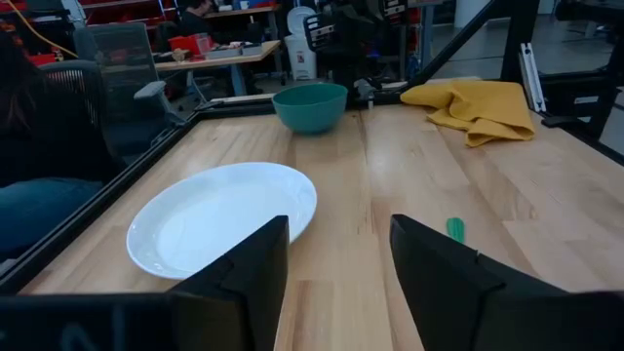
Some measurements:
Question: in the photo, does the teal handle have to go down or up to get to the bowl at pixel (310, 105)?
Answer: up

Question: quick one: does the teal handle move right or left to get to the plate at pixel (200, 217)?
Answer: left

Question: If the robot picked up the teal handle, which horizontal direction would it need to carry it to reach the bowl at pixel (310, 105)?
Answer: left

